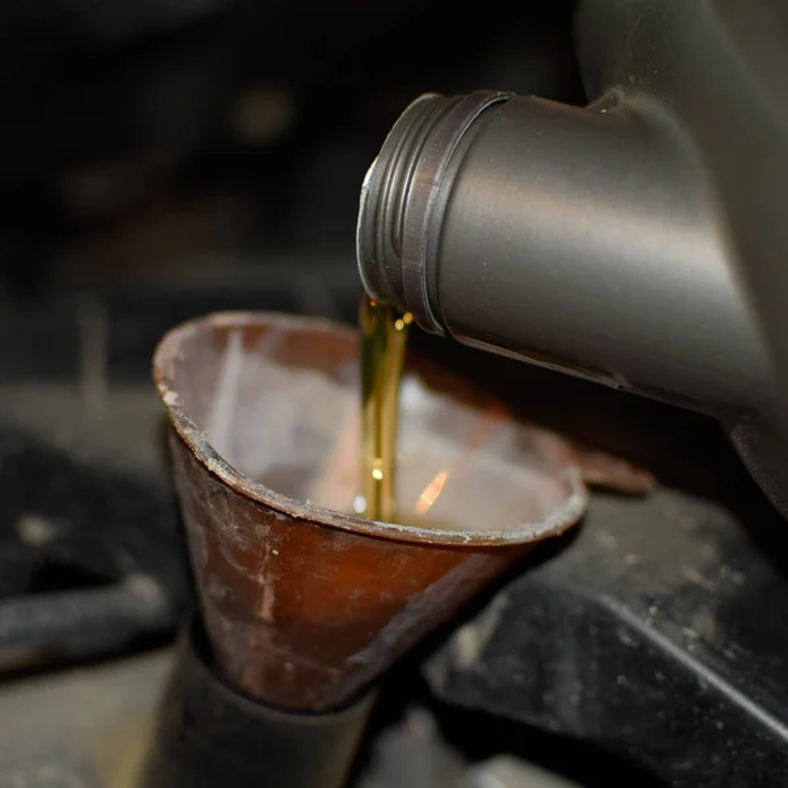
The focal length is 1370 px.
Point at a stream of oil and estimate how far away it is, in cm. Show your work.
Position in the image: (380, 405)
Endpoints: (377, 518), (382, 305)
Size in the image = sqrt((382 - 377)**2 + (518 - 305)**2) = 213 px
True size ~ 4.8 cm
Distance from the camera = focal length * true size / size in the image = 1370 * 4.8 / 213 = 30.9 cm
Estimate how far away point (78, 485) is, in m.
0.375
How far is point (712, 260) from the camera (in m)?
0.239
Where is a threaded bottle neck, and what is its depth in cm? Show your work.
Position in the image: (411, 200)
Endpoints: (385, 300), (437, 95)
Size in the image = sqrt((437 - 385)**2 + (300 - 95)**2) = 211 px
True size ~ 4.0 cm
Distance from the camera = focal length * true size / size in the image = 1370 * 4.0 / 211 = 26.0 cm
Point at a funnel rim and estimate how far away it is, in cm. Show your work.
Position in the image: (310, 508)
Endpoints: (153, 367), (562, 532)
Size in the image = sqrt((562 - 153)**2 + (532 - 367)**2) = 441 px
True size ~ 8.5 cm
Distance from the camera = focal length * true size / size in the image = 1370 * 8.5 / 441 = 26.4 cm
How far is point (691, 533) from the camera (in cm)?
32.0
